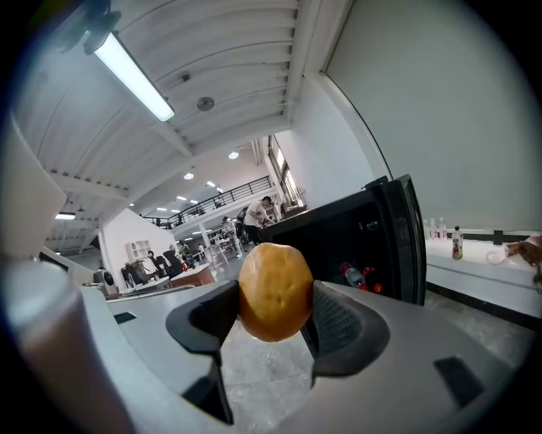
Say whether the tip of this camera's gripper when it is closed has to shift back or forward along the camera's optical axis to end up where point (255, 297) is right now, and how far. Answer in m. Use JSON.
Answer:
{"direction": "back", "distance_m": 0.026}

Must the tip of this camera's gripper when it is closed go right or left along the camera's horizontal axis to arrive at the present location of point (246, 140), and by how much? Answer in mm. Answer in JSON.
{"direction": "left", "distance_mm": 512}

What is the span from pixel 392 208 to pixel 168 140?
2.530m

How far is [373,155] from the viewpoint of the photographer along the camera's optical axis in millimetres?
1031

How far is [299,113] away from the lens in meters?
1.813

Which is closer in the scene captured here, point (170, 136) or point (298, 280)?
point (298, 280)

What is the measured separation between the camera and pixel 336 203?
31.7 centimetres

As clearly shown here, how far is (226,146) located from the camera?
217.4 cm

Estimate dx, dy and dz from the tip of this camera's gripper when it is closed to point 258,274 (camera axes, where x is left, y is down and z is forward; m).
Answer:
(0.003, -0.013, -0.020)

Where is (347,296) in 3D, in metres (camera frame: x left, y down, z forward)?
(-0.045, 0.047, 0.064)

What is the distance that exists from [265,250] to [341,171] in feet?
5.846

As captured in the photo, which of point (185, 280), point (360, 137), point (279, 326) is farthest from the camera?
point (185, 280)

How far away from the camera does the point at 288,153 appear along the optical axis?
10.420ft

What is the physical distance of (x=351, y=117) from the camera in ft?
3.443

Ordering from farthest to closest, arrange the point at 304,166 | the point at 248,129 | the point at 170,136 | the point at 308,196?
the point at 308,196 > the point at 304,166 > the point at 248,129 > the point at 170,136

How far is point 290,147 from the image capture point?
2.857 meters

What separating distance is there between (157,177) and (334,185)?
333.6 cm

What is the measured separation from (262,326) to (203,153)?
271.4 cm

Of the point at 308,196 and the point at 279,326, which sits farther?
the point at 308,196

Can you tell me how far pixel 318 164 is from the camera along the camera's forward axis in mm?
2000

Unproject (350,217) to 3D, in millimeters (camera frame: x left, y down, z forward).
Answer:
(-223, -1, 340)

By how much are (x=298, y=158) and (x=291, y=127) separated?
674 mm

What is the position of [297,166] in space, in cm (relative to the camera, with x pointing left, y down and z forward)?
(-59.4, -125.2, 298.1)

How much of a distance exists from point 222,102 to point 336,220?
7.556ft

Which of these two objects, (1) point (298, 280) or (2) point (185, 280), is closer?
(1) point (298, 280)

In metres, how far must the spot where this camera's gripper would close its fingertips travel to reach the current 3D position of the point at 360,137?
1.564

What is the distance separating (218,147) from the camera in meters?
2.106
